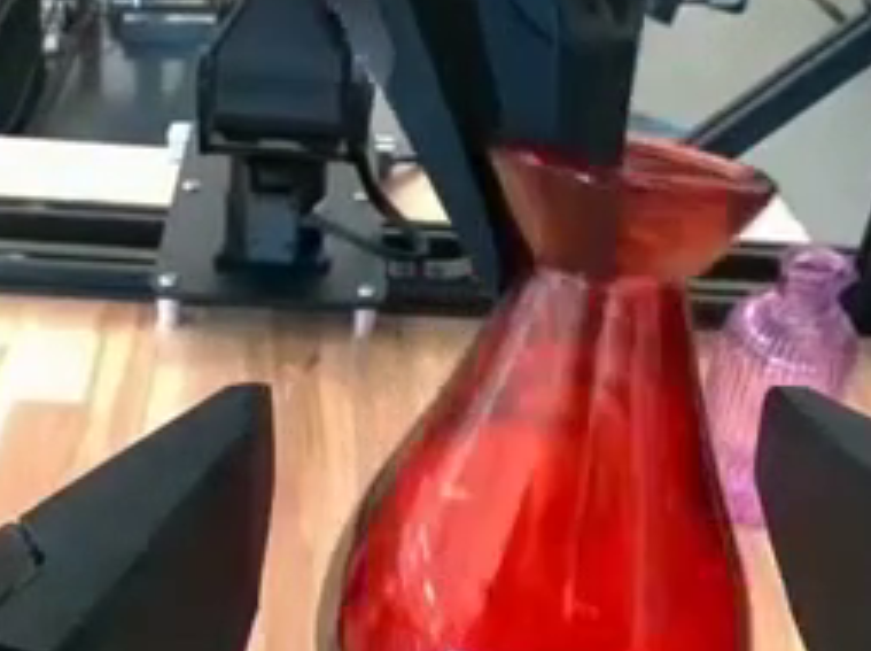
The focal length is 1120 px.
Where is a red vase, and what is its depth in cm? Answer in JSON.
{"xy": [535, 625], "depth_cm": 14.7}
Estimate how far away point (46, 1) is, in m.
2.515
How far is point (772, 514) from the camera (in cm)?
10.4
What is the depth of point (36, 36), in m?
2.262
